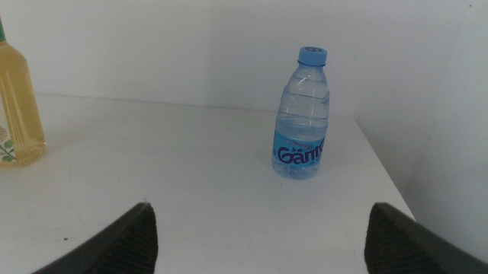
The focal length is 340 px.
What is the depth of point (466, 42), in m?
0.537
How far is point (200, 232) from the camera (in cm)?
34.7
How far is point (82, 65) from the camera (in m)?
0.599
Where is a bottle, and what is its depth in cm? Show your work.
Position in the image: (302, 117)
Edge pixels: (292, 178), (314, 47)
Size in the image = sqrt((314 - 292)^2 + (178 - 47)^2) = 133 px
Physical size ≈ 16.2 cm
Depth = focal length * physical size / size in the image = 340 * 16.2 / 133 = 41.4 cm
